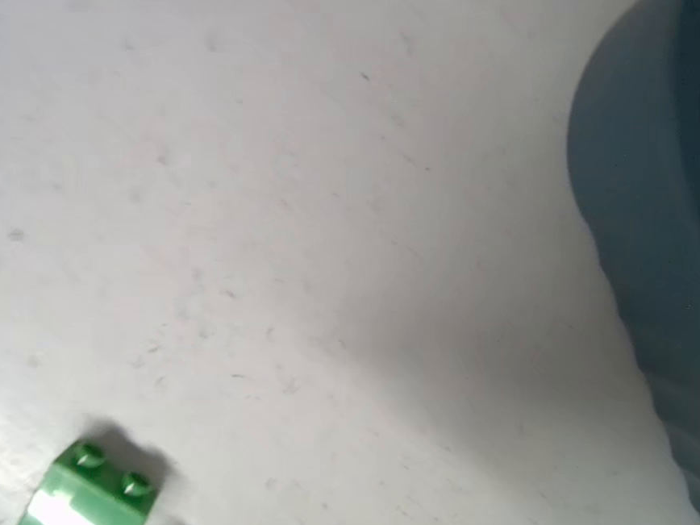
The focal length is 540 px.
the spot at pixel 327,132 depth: 0.166 meters.
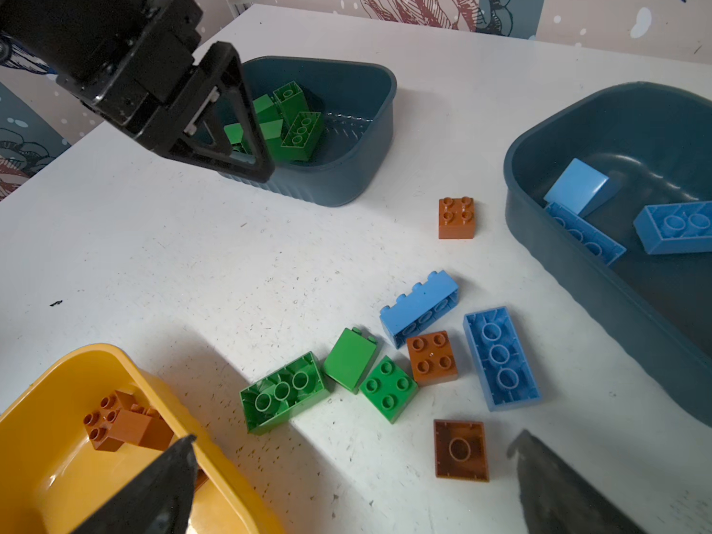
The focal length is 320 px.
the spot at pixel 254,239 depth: 0.362 meters.
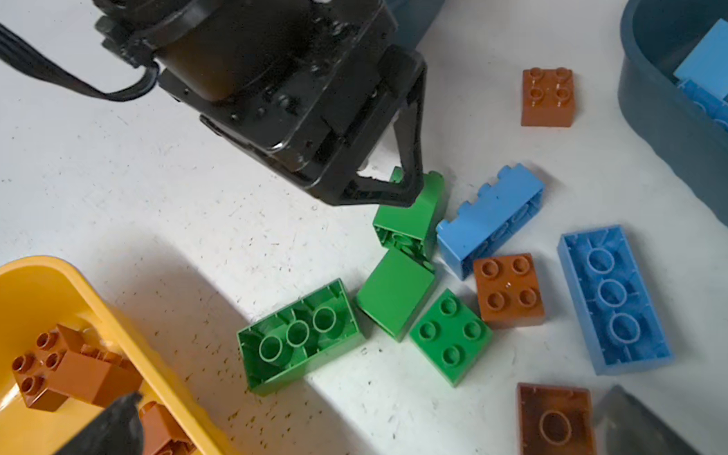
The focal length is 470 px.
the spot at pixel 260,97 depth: 0.163 meters.
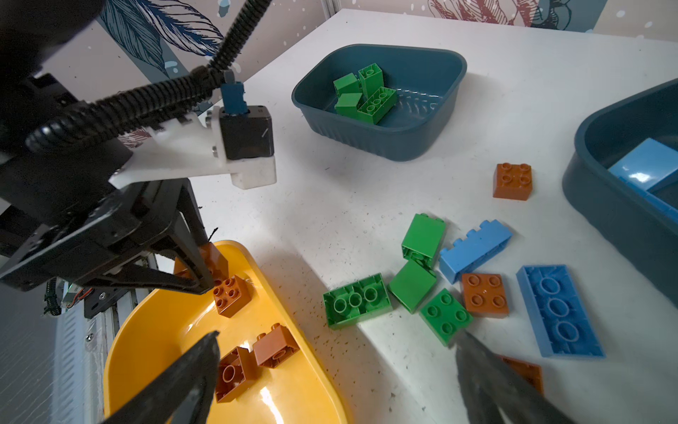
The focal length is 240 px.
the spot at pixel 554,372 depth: 0.184 meters.
